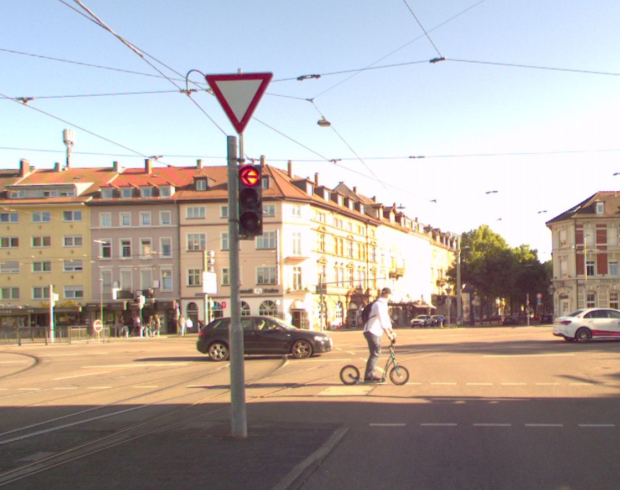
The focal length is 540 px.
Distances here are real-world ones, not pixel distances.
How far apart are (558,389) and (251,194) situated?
6.34 metres

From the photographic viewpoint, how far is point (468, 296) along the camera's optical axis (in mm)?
62050

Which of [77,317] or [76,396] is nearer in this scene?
[76,396]

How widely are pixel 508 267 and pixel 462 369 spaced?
2272 inches

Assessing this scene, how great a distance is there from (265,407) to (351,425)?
197 centimetres

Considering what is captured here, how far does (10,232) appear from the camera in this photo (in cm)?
6909

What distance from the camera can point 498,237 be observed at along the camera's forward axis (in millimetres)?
67343

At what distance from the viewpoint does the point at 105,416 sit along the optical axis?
338 inches

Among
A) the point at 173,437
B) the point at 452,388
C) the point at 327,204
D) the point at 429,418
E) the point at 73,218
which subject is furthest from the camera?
the point at 73,218

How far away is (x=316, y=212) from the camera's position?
209 ft

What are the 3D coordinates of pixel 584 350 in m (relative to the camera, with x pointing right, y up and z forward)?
(9.25, -3.44, 16.32)

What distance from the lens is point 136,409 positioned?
887 centimetres

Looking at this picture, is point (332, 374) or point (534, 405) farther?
point (332, 374)

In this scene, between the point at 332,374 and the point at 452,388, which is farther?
the point at 332,374

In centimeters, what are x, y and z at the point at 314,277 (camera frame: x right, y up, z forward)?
(112, -370, 6235)

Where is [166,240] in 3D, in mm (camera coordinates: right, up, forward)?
(-14513, 89, 64766)

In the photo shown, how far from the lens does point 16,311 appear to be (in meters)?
66.1

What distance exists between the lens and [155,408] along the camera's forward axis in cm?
892

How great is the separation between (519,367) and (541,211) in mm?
10873

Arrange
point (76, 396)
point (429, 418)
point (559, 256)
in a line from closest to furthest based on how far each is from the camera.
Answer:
point (429, 418), point (76, 396), point (559, 256)

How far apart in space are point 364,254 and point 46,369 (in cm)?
5874

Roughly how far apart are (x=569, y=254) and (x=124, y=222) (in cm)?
4860

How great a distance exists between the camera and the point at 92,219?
2636 inches
